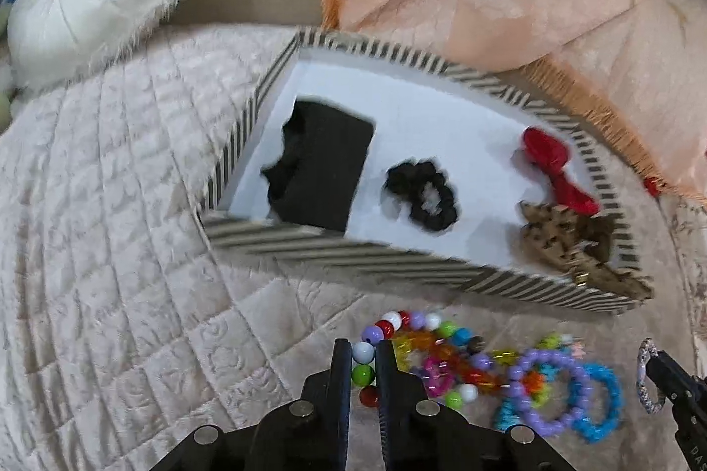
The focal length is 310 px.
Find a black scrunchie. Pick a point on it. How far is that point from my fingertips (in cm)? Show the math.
Where the fingertips would meet: pixel (360, 358), depth ~ 13.1 cm
Black scrunchie: pixel (407, 181), depth ~ 17.8 cm
Forward = object depth - fingertip depth = 17.8 - 13.1 = 4.7 cm
Right of the fingertips ~ 2.9 cm
Down from the fingertips ~ -9.3 cm
Total distance = sqrt(forward**2 + right**2 + down**2) = sqrt(4.7**2 + 2.9**2 + (-9.3)**2) = 10.8 cm
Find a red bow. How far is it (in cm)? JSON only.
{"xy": [543, 149], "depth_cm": 23.1}
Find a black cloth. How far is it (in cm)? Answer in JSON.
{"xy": [313, 183], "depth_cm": 13.7}
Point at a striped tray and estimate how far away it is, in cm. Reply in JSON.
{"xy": [260, 237], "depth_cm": 14.1}
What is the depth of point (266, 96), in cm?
18.6
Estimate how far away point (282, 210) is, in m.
0.128
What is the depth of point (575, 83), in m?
0.280
